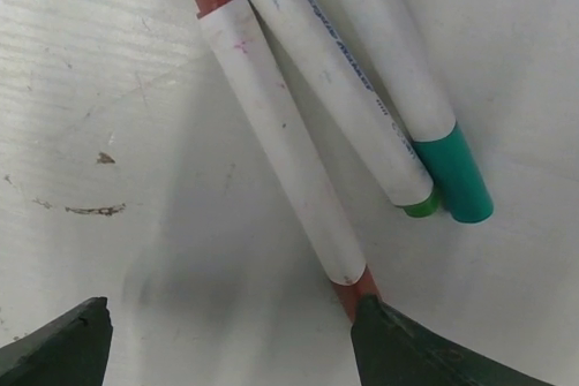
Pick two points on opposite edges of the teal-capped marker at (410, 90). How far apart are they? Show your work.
Physical span: about 1.2 cm
Opposite edges: (392, 100), (435, 77)
Apparent span = sqrt((435 - 392)^2 + (100 - 77)^2) = 49 px
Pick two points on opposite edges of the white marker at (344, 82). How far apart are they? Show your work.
Physical span: about 1.2 cm
Opposite edges: (320, 99), (361, 71)
Apparent span = sqrt((361 - 320)^2 + (99 - 71)^2) = 50 px
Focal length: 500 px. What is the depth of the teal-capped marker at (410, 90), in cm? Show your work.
Depth = focal length * physical span / apparent span = 500 * 1.2 / 49 = 12.2 cm
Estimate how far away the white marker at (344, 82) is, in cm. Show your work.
Depth = focal length * physical span / apparent span = 500 * 1.2 / 50 = 12.0 cm
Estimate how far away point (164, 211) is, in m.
0.152
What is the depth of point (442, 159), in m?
0.138
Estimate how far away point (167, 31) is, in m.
0.130
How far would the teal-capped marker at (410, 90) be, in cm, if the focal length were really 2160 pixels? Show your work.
Depth = focal length * physical span / apparent span = 2160 * 1.2 / 49 = 52.9 cm
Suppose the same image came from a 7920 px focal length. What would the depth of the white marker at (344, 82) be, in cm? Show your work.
Depth = focal length * physical span / apparent span = 7920 * 1.2 / 50 = 190.1 cm
